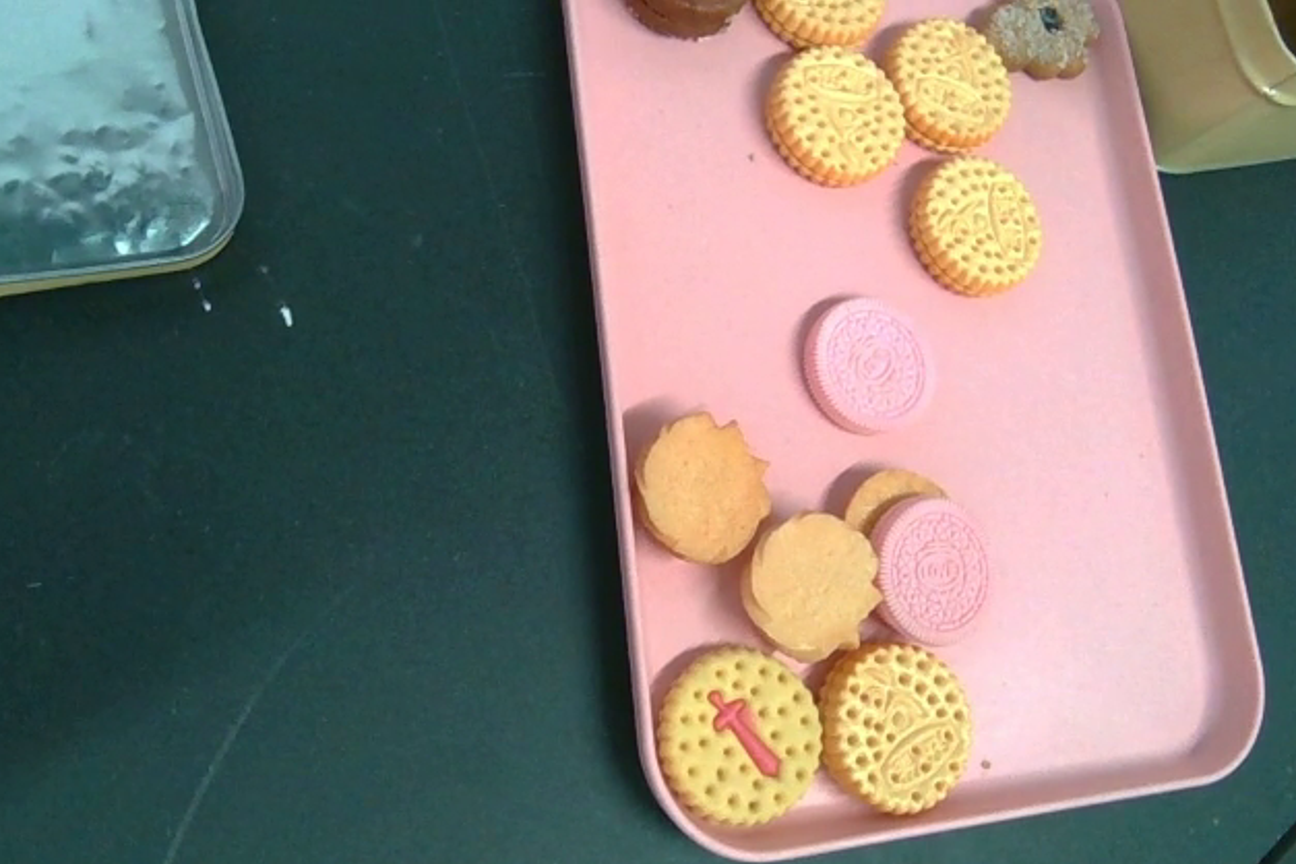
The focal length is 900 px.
> If the flower cookie located at (736,722) and the brown flower-shaped cookie located at (1053,50) swapped places, would the flower cookie located at (736,722) end up farther left in the picture?
No.
> Which of the brown flower-shaped cookie located at (1053,50) or the pink cookie located at (865,358) would a wiper moving upward from the image's bottom border reach sooner?
The pink cookie.
> To bring the flower cookie located at (736,722) horizontally closer to the brown flower-shaped cookie located at (1053,50), is moving it rightward in the image the wrong way?
No.
